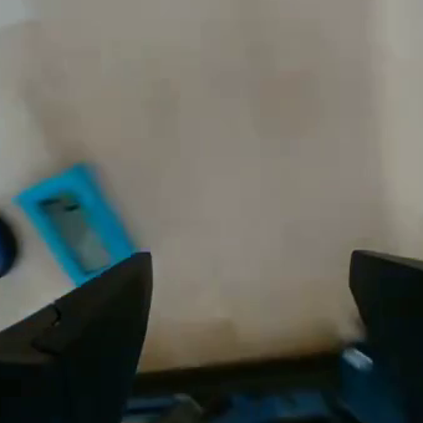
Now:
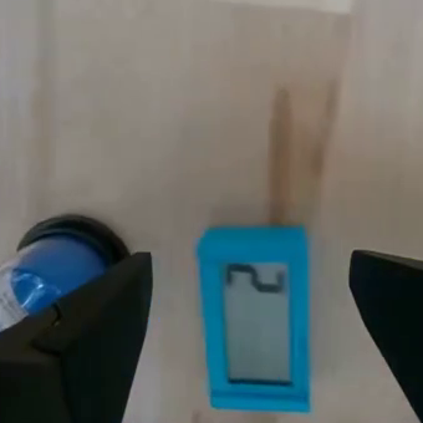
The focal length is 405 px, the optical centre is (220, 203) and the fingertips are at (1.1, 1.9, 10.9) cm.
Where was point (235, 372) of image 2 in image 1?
[85, 267]
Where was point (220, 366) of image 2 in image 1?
[72, 264]
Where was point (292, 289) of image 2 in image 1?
[86, 205]
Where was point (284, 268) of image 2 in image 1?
[74, 192]
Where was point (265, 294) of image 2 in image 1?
[71, 211]
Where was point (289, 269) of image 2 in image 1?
[79, 193]
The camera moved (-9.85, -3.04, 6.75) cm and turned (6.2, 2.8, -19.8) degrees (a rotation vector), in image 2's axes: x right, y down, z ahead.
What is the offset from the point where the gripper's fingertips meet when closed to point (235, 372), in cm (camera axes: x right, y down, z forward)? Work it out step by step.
In image 1: (85, 267)
Lens distortion: small
Corrected for the turn = (85, 267) rotated by (-6.2, -2.8, 19.8) degrees = (39, 258)
Parallax in x = 39 - 235 = -196 px
Pixels from centre = 39 - 220 = -181 px
Depth = (focal length * move right - pixels from centre * move ahead) / parallax = (405 * (-9.85) - (-181) * 6.75) / (-196) = (-3989.25 - (-1221.75)) / (-196) = -2767.5 / (-196) = 14.1 cm
Right of the camera = (x - centre x) * depth / focal length = (235 - 220) * 14.1 / 405 = 0.5 cm
Down from the camera = (y - centre y) * depth / focal length = (372 - 203) * 14.1 / 405 = 5.9 cm
From the fingertips = (right, down, depth) - fingertips = (0.5, 5.9, 14.1) - (1.1, 1.9, 10.9) = (-0.6, 4.0, 3.2) cm
Between the fingers? no
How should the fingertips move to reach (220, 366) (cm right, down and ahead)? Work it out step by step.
In image 1: (72, 264)
Lens distortion: small
Corrected for the turn = (72, 264) rotated by (-6.2, -2.8, 19.8) degrees = (27, 251)
Parallax in x = 27 - 220 = -193 px
Pixels from centre = 27 - 220 = -193 px
Depth = (focal length * move right - pixels from centre * move ahead) / parallax = (405 * (-9.85) - (-193) * 6.75) / (-193) = (-3989.25 - (-1302.75)) / (-193) = -2686.5 / (-193) = 13.9 cm
Right of the camera = (x - centre x) * depth / focal length = (220 - 220) * 13.9 / 405 = 0.0 cm
Down from the camera = (y - centre y) * depth / focal length = (366 - 203) * 13.9 / 405 = 5.6 cm
From the fingertips = (right, down, depth) - fingertips = (0.0, 5.6, 13.9) - (1.1, 1.9, 10.9) = (-1.1, 3.7, 3.0) cm
Between the fingers? no
